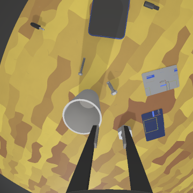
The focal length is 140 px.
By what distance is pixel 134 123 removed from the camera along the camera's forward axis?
0.32m

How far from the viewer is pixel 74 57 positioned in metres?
0.28

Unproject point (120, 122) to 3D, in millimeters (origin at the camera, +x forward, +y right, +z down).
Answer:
(325, 58, 62)

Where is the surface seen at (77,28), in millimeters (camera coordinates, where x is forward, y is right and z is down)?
(261, -41, -140)

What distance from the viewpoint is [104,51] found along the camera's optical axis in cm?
27.3

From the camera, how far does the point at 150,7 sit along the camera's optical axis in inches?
8.86

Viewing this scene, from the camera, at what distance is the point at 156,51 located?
26.3 centimetres

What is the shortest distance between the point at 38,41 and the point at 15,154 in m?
0.38

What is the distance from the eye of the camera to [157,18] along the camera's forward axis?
239 millimetres

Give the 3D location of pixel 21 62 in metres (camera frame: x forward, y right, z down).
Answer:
(0.293, -0.181, -0.080)

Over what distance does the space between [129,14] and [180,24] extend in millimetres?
117

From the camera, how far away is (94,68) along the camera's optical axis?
28.7cm

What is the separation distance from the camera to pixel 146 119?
31.7 centimetres

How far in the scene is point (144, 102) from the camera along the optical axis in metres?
0.30
